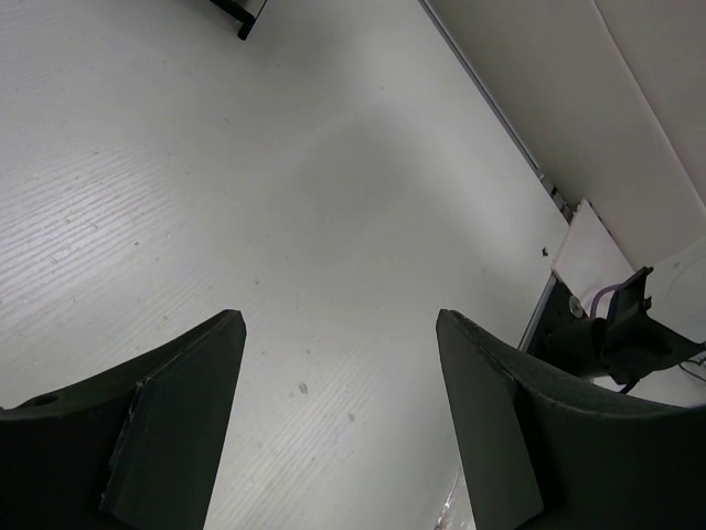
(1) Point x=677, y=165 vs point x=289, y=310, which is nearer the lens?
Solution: point x=289, y=310
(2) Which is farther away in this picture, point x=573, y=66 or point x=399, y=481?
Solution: point x=573, y=66
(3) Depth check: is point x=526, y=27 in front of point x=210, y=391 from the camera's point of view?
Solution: no
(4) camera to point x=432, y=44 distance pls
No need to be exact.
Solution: about 22 inches
